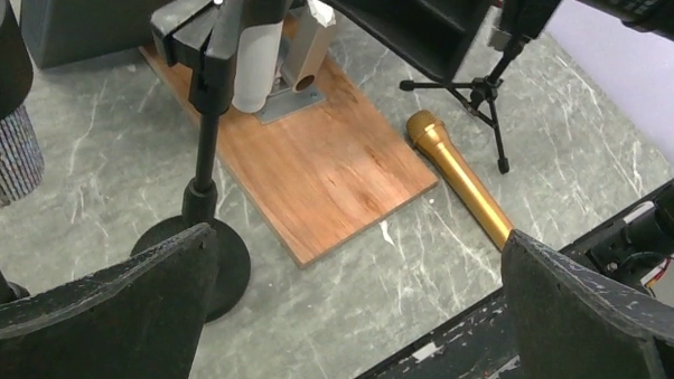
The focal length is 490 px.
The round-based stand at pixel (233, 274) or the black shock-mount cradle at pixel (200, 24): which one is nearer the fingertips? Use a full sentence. Considering the round-based stand at pixel (233, 274) and the black shock-mount cradle at pixel (200, 24), the one nearest the gripper tips turns out to be the black shock-mount cradle.
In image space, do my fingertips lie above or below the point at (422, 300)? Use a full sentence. In the image, the fingertips are above the point at (422, 300).
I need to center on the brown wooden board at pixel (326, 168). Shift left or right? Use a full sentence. To grasp the brown wooden board, the jaws have to slide left.
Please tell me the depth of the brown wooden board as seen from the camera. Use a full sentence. The z-distance from the camera to the brown wooden board is 0.574 meters.
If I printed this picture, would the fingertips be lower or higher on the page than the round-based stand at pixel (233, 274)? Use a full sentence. In the picture, the fingertips appear higher than the round-based stand at pixel (233, 274).
